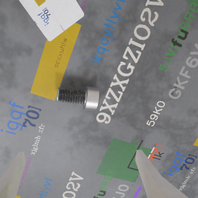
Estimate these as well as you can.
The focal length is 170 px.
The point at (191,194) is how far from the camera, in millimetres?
~349mm
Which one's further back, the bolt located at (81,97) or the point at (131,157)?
the point at (131,157)
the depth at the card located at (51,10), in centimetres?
~20.0cm
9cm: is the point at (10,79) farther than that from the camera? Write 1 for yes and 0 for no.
1
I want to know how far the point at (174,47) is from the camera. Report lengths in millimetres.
~249mm
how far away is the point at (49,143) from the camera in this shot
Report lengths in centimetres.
~25.2cm
